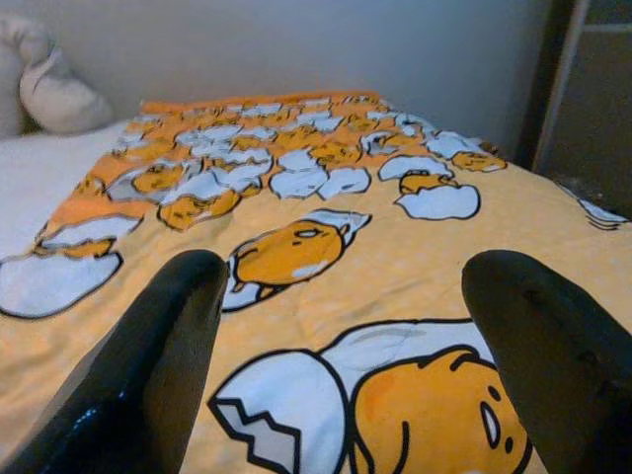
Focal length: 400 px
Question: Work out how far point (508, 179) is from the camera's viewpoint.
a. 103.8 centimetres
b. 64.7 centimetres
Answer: b.

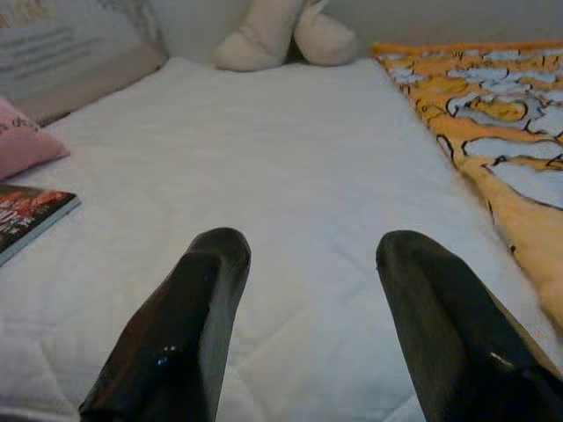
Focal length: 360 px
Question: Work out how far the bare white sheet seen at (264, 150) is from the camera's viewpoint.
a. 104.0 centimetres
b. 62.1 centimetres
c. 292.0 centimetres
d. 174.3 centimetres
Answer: b.

